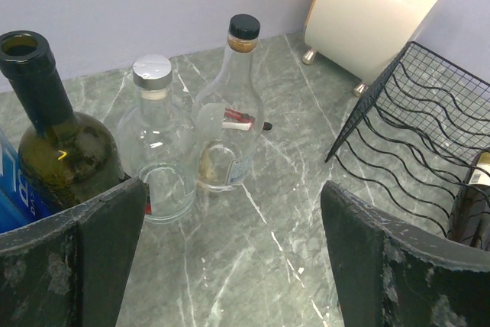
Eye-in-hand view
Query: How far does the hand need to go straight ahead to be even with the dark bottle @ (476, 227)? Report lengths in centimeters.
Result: 11.9 cm
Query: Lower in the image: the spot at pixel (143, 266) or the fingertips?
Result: the spot at pixel (143, 266)
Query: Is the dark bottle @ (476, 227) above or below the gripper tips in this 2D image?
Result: below
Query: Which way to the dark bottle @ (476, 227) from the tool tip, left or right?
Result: right
